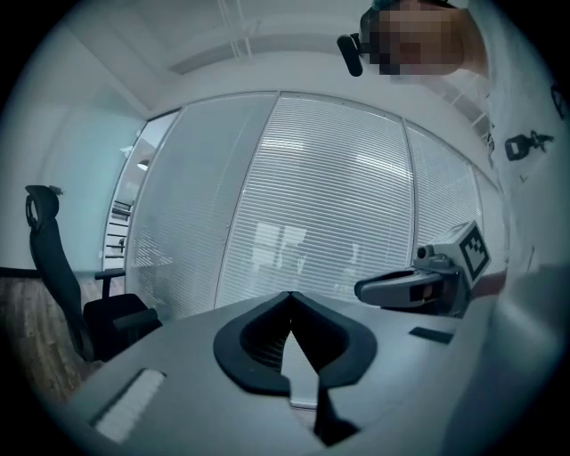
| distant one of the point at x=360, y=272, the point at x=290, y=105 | The point at x=290, y=105. |
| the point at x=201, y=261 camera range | 29.0in. |
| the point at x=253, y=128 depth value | 33.1in. |
